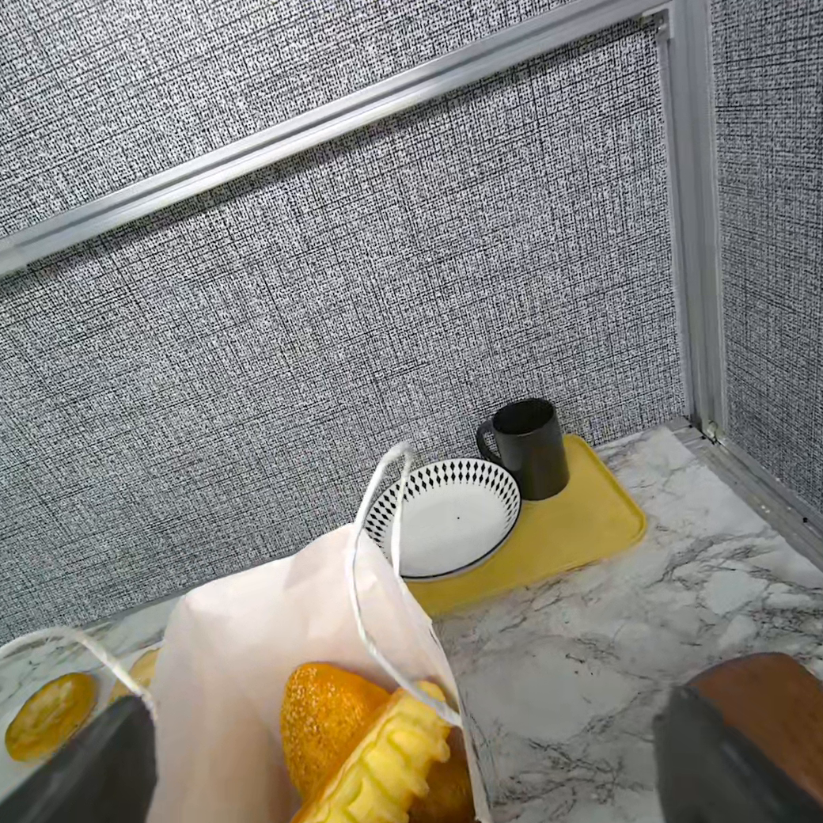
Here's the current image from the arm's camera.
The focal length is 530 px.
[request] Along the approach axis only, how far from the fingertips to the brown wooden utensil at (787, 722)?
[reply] 20 cm ahead.
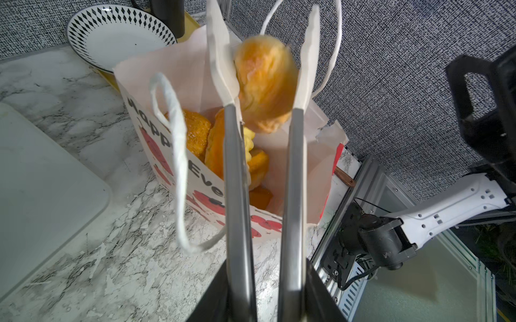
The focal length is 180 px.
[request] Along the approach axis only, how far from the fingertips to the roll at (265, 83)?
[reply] 6 cm ahead.
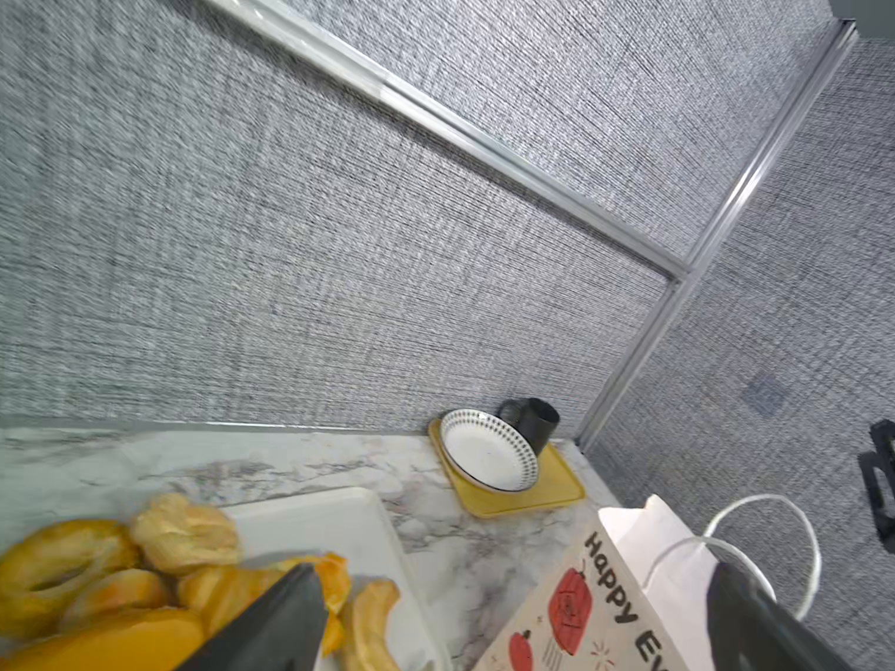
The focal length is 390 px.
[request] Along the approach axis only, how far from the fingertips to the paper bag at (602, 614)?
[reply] 12 cm ahead.
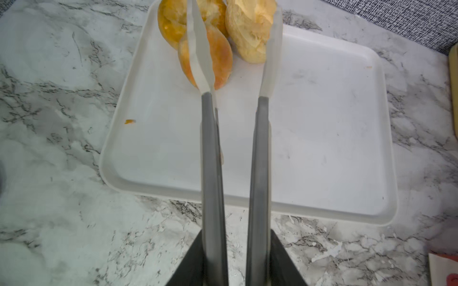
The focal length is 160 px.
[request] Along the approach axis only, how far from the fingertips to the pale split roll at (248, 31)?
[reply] 17 cm ahead.
